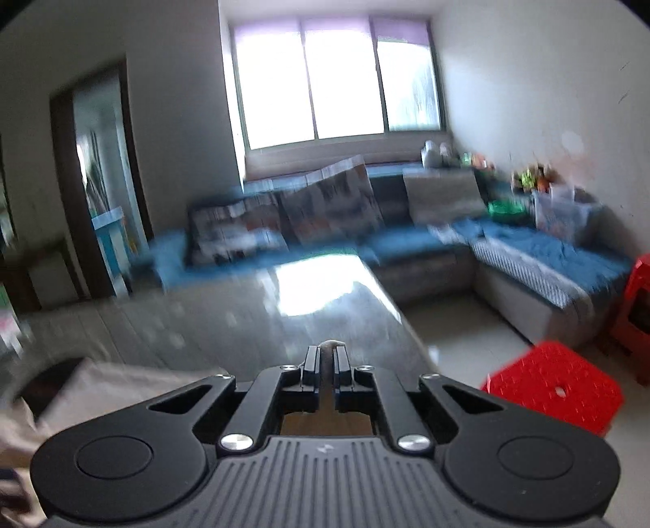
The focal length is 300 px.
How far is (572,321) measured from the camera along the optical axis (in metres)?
0.923

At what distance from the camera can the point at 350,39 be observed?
7.394 ft

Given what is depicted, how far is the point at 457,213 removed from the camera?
1922 mm

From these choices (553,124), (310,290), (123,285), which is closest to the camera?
(310,290)

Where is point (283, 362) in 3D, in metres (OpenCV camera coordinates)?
(-0.053, 0.101, 0.369)

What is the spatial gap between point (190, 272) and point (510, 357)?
5.826ft

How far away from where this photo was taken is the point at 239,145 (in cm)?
226.6

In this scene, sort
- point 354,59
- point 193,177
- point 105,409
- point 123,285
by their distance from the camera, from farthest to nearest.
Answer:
1. point 123,285
2. point 354,59
3. point 193,177
4. point 105,409

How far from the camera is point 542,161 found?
1.591 m

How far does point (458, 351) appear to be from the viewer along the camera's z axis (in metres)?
1.300

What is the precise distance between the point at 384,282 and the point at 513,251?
71.8cm

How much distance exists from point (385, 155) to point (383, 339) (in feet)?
8.852

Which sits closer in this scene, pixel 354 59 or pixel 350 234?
pixel 350 234

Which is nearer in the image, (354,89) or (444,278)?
(444,278)

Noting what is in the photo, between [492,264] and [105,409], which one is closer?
[105,409]

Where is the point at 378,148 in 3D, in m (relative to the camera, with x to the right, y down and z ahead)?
(0.496, -1.276, 2.675)

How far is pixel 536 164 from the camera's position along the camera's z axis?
5.462 feet

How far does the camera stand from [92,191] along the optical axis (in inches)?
115.75

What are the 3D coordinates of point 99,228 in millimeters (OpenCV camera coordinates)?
(-2401, -564, 2506)

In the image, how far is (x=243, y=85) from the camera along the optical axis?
237.2 cm

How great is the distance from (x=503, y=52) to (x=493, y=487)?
2.631 metres

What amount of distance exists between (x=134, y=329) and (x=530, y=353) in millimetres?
826

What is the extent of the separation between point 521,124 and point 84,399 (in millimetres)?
2621
